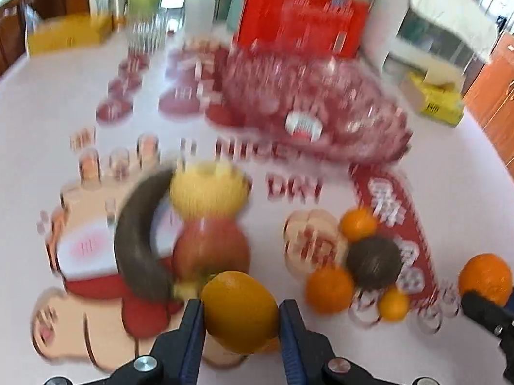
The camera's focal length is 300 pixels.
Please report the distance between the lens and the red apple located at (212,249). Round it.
Around 22 cm.
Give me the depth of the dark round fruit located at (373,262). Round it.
It's about 25 cm away.
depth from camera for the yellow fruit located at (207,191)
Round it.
I'd say 25 cm.
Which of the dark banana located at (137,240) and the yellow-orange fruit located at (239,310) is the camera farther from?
That's the dark banana.
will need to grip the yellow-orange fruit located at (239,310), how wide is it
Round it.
Somewhere near 4 cm.
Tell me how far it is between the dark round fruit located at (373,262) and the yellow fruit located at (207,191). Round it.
Around 16 cm.
